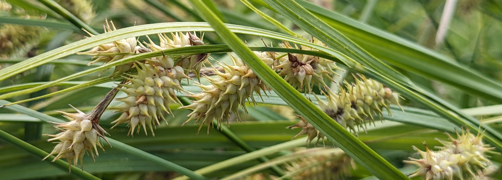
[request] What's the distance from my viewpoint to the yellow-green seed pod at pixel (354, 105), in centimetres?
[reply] 10.7
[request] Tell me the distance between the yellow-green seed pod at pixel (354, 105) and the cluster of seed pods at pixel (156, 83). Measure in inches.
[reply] 2.2
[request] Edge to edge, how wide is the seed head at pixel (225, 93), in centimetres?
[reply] 1.2
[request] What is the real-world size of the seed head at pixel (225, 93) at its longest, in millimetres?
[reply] 23
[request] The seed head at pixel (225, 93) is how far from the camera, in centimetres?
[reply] 8.3
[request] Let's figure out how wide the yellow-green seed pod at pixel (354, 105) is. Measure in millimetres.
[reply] 14
